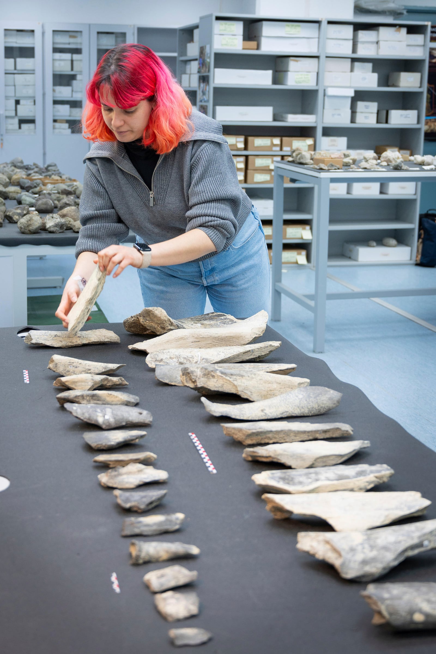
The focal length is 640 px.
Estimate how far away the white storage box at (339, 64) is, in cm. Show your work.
Endpoints: (325, 64), (350, 65)
Actual span ~ 23.3 cm
Span in pixels = sqrt((350 - 325)**2 + (65 - 64)**2) = 25 px
Distance from the camera = focal length * actual span / span in pixels = 640 * 23.3 / 25 = 596.5 cm
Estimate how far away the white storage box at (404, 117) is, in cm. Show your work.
Endpoints: (387, 116), (417, 116)
Actual span ~ 28.4 cm
Span in pixels = 417 - 387 = 30 px
Distance from the camera = focal length * actual span / span in pixels = 640 * 28.4 / 30 = 605.9 cm
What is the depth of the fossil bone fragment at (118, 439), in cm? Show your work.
Endpoints: (83, 438), (146, 433)
Actual span ~ 10.6 cm
Span in pixels = sqrt((146 - 83)**2 + (438 - 433)**2) = 63 px
Distance from the camera = focal length * actual span / span in pixels = 640 * 10.6 / 63 = 107.7 cm
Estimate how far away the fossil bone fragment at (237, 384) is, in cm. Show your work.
Endpoints: (182, 366), (307, 385)
Actual span ~ 25.5 cm
Span in pixels = sqrt((307 - 182)**2 + (385 - 366)**2) = 126 px
Distance from the camera = focal length * actual span / span in pixels = 640 * 25.5 / 126 = 129.5 cm
